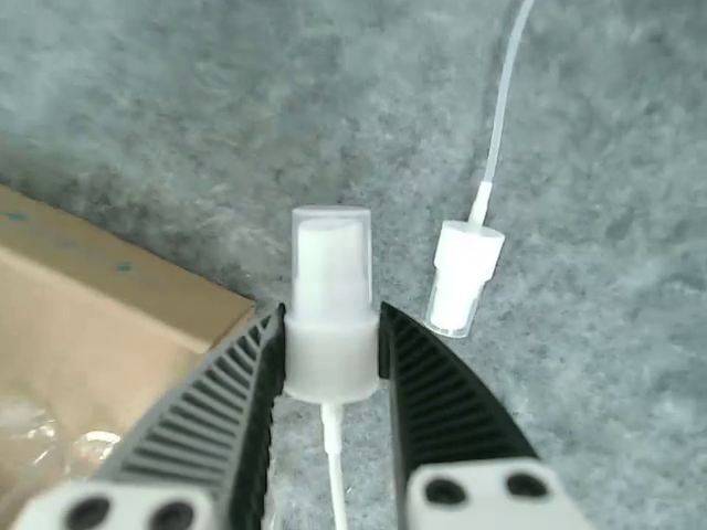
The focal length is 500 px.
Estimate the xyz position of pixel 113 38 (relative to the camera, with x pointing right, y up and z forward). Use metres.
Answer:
(-0.089, 0.086, 0.186)

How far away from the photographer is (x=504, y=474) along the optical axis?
3.01 inches

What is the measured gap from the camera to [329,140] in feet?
0.603

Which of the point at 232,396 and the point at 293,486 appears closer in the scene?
the point at 232,396

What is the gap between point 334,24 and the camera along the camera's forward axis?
0.565 ft

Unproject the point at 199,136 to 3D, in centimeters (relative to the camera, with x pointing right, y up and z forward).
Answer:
(-5.8, 5.0, 19.0)

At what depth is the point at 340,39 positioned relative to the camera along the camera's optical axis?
17.3cm

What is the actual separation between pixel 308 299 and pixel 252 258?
0.273 feet

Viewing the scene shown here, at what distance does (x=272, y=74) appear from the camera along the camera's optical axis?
0.179 m

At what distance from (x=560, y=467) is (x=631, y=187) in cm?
11.6

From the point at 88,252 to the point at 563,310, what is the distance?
6.98 inches

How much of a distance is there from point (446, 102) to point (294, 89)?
5.5cm

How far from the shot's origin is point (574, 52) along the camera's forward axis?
167 mm

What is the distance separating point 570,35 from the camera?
6.52 inches

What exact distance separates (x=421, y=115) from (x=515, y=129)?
33mm

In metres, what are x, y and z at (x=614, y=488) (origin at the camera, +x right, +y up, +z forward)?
(0.109, -0.091, 0.207)

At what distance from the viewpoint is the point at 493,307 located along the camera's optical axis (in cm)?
19.4

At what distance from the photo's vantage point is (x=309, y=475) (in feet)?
0.736

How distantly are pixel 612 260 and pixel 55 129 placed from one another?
0.725ft

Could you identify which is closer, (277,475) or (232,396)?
(232,396)
